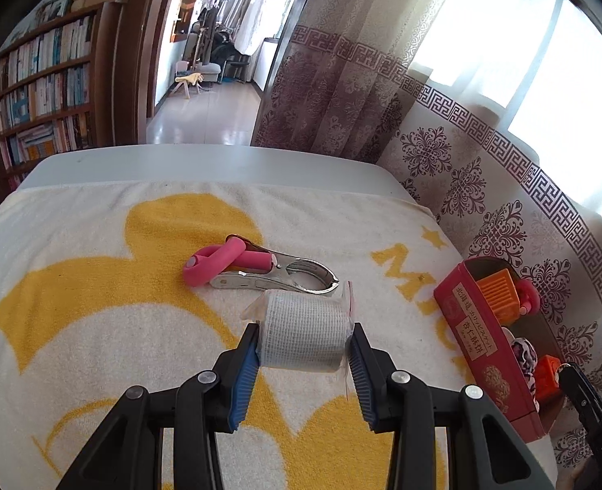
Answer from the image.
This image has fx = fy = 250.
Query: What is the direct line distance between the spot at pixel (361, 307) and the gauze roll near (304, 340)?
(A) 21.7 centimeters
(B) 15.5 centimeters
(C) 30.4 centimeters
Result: (B)
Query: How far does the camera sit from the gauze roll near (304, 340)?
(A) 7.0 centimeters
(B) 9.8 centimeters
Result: (B)
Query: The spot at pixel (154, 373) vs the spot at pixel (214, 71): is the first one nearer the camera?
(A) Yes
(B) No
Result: (A)
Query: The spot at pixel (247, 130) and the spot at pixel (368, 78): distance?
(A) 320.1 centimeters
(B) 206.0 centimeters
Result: (B)
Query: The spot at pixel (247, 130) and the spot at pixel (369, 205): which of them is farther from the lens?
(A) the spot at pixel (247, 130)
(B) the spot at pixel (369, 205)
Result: (A)
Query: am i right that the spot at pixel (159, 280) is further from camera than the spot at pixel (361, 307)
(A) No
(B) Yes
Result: (A)
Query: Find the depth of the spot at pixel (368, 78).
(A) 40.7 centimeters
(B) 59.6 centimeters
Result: (A)
